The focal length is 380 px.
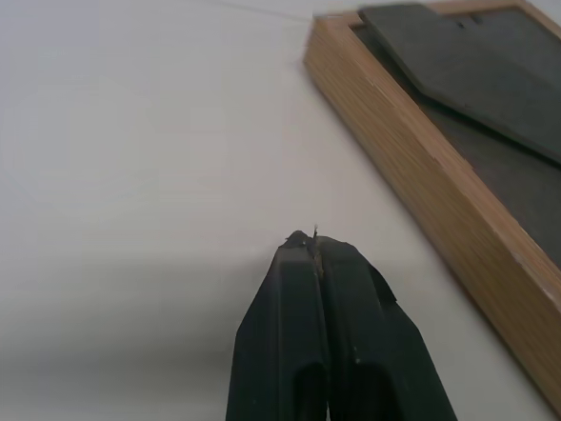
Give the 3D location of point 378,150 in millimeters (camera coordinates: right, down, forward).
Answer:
(33, -20, 126)

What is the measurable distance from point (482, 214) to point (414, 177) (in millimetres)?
23

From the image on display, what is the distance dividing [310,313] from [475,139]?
0.092 m

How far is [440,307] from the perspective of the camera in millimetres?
108

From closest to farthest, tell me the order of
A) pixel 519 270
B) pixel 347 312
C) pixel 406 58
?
pixel 347 312 → pixel 519 270 → pixel 406 58

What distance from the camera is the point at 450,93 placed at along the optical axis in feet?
0.405

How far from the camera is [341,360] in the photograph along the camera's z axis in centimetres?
6.1

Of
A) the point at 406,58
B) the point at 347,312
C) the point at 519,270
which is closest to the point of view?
the point at 347,312

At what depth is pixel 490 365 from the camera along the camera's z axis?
0.101 meters

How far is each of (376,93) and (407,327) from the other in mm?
82

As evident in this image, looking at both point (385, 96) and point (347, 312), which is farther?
point (385, 96)

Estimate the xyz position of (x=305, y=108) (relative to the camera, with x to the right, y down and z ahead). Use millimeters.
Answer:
(9, -39, 142)

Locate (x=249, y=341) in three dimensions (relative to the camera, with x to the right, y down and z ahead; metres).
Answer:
(-0.005, 0.023, 0.065)

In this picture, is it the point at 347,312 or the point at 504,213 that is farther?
the point at 504,213

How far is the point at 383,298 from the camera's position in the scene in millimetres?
67

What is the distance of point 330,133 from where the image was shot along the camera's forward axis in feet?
0.450

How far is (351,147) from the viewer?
13.6 cm

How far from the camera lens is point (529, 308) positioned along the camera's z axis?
0.307 ft

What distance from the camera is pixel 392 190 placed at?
12.8 cm

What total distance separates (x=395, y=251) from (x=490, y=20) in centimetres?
14.2

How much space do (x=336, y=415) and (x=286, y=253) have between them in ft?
0.102

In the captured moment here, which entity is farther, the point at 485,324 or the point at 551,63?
the point at 551,63

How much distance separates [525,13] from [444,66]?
0.356ft
